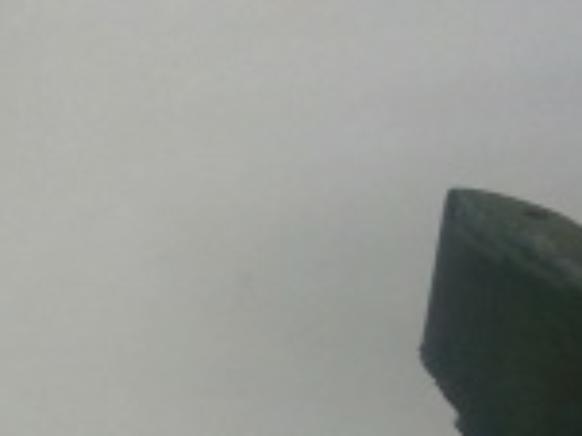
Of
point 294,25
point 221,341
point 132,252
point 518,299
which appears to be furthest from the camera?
point 294,25

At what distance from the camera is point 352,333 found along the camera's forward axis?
0.179 m

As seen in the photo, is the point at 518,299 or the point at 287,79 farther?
the point at 287,79

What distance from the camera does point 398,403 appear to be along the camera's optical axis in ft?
0.547

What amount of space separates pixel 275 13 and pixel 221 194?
0.062m

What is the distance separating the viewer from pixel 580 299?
0.284 feet

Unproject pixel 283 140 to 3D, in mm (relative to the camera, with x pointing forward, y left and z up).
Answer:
(216, 3, 19)

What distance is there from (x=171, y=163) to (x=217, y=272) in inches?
1.61

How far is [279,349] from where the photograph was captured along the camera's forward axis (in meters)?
0.183

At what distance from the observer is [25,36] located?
0.292 meters

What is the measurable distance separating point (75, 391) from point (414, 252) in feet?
0.277

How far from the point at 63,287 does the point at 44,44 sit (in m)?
0.108

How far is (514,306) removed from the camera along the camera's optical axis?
0.095 m

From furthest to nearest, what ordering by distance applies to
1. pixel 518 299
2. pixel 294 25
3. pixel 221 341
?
pixel 294 25 → pixel 221 341 → pixel 518 299

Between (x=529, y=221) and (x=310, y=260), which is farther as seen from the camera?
(x=310, y=260)

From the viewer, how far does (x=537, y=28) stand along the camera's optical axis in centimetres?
20.6

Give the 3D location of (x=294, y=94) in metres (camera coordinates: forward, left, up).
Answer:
(0.223, 0.000, 0.032)

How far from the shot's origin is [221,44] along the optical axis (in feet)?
0.805

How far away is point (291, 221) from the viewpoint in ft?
0.659

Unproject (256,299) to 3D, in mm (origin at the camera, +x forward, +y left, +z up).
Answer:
(192, 8, -18)

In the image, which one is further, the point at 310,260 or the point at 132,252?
the point at 132,252

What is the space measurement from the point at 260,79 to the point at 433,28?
1.76 inches
